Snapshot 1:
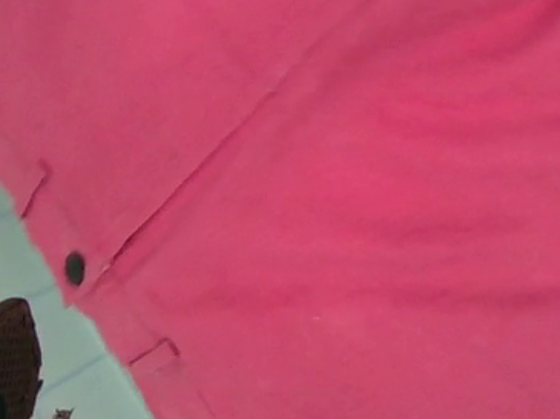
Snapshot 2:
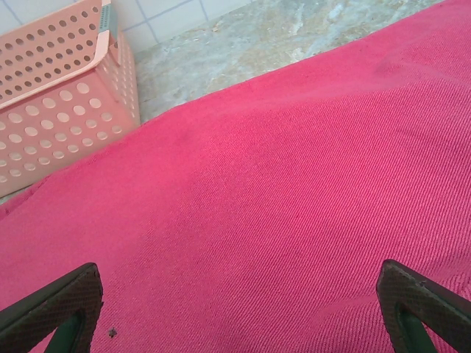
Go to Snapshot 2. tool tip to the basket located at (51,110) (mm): 224
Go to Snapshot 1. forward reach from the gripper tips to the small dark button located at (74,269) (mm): 244
